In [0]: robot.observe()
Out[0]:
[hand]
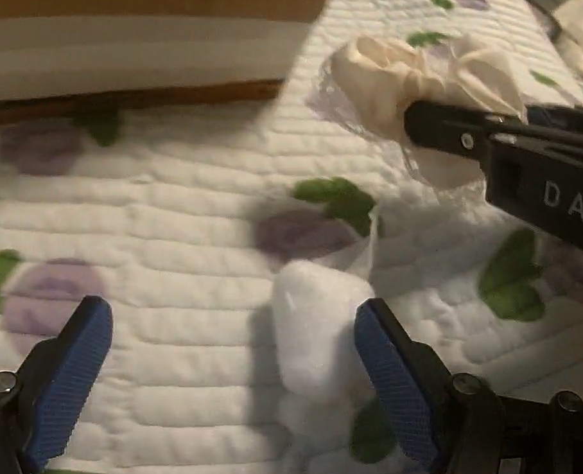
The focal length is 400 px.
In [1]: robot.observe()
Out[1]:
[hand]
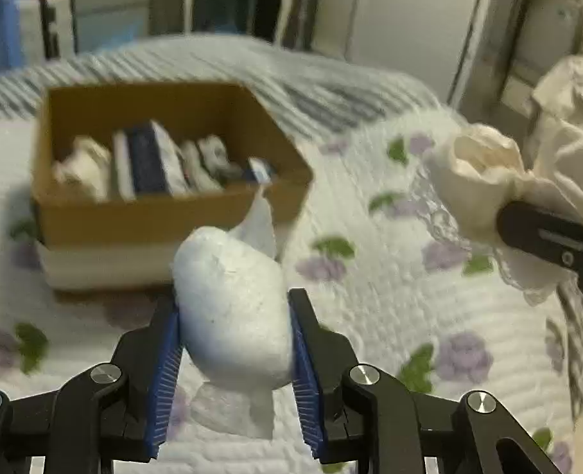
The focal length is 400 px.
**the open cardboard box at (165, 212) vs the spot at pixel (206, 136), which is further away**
The farther one is the spot at pixel (206, 136).

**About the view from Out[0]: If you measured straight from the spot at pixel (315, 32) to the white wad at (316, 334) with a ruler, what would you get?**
24.7 centimetres or so.

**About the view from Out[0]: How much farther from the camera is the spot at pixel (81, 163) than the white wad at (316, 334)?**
Something like 3.1 centimetres.

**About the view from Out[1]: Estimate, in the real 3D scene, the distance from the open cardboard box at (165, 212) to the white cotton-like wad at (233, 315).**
Best guess: 17.0 centimetres.

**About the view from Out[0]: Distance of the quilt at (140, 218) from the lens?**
Maybe 15.7 centimetres.

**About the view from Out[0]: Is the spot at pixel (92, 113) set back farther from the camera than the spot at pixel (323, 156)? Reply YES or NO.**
NO.

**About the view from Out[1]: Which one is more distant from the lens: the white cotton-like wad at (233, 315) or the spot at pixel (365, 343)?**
Looks like the spot at pixel (365, 343).

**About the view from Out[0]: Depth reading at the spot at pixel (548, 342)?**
The camera is 12.8 centimetres from the spot at pixel (548, 342).

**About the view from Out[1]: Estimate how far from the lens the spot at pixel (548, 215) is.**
I'd say 12.3 centimetres.

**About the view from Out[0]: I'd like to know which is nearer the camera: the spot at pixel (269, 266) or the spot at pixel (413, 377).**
Closer: the spot at pixel (413, 377)

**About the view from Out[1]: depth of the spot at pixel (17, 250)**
Depth: 29.6 centimetres.

